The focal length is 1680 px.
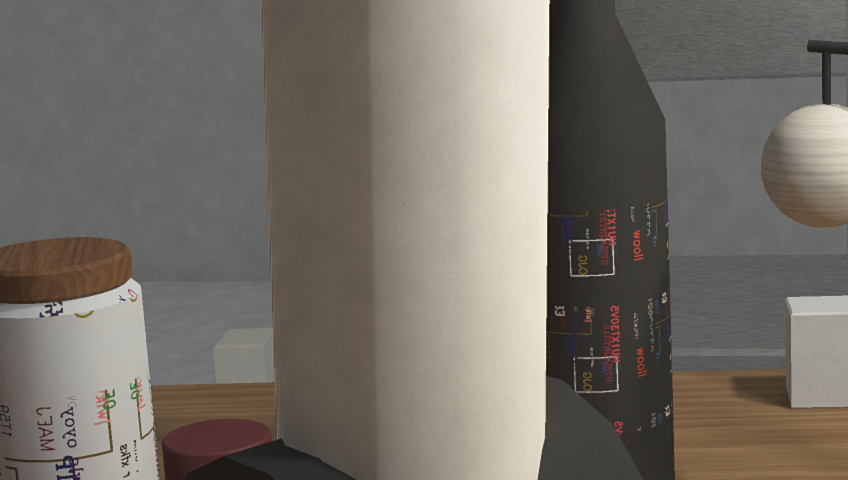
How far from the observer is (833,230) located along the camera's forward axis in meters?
3.74

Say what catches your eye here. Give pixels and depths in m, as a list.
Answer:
- ball [809, 165]: 0.743 m

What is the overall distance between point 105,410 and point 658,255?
268 millimetres

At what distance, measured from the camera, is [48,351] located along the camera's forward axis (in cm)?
73.2

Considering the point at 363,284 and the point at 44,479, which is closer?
the point at 363,284

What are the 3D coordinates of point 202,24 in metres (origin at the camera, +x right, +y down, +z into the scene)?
(-0.522, -0.508, 3.955)

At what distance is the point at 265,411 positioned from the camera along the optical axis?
100.1 centimetres

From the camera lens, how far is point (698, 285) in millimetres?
1921

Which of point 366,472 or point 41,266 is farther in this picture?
point 41,266

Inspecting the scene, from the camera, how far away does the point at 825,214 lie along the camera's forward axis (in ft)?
2.46

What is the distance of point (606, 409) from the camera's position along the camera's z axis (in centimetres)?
80.0

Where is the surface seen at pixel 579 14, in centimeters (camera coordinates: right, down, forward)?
(7.3, -10.5, 78.3)

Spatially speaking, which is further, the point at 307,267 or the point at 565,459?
the point at 565,459

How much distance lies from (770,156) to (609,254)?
0.285ft

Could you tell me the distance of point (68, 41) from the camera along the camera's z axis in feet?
13.24

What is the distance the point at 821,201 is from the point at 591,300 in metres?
0.12

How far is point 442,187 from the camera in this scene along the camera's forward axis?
0.44 meters

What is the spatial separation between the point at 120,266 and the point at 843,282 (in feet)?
4.26
